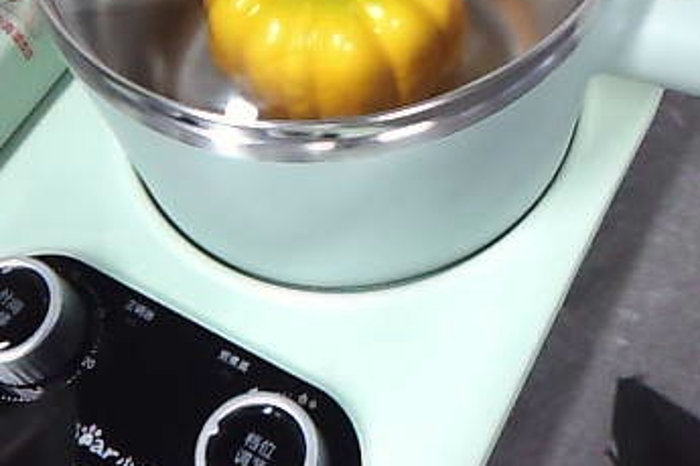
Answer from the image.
Q: How close are the fingertips to the pumpkin at (333, 1), distance-wise, in inches? Roughly is fine.
A: 6 in.
Q: What is the depth gap between the gripper fingertips and the small steamer at (345, 187), along the approach direction only, in inches? Roughly is fine.
A: 4 in.
